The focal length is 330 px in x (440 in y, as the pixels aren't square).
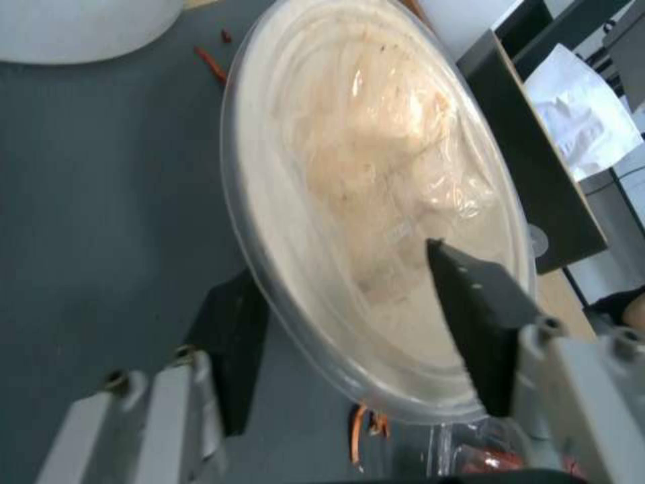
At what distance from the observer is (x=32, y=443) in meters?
0.092

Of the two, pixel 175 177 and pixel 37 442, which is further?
pixel 175 177

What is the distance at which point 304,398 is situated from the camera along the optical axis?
0.497 feet

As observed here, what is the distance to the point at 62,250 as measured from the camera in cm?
11.1

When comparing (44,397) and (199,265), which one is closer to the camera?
(44,397)

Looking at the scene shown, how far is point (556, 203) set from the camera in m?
0.372

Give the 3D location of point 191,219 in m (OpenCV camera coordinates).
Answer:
(-0.058, -0.009, 0.145)

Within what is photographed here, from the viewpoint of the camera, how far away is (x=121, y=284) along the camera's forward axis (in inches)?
4.69

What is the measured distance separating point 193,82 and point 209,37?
0.108 feet

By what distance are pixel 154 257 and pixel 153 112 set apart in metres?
0.055

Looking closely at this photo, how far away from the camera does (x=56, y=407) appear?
0.319 ft

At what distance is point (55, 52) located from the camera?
11.5 cm

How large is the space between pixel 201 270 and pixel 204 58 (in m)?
0.096

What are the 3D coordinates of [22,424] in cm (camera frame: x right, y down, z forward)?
(-8.5, 3.8, 9.2)

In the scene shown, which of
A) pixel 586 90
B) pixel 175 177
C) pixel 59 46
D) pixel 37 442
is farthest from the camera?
pixel 586 90

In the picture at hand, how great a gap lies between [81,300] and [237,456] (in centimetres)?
6.9

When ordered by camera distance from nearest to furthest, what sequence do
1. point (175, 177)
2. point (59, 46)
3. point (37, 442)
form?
point (37, 442)
point (59, 46)
point (175, 177)

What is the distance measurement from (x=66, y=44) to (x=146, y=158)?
3.9 centimetres

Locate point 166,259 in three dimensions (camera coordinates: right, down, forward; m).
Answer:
(-0.063, 0.004, 0.133)

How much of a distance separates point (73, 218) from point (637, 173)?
2602 millimetres

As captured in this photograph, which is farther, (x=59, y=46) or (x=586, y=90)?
(x=586, y=90)

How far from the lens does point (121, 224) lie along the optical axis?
0.126m

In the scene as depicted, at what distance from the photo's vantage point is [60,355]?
0.102 meters
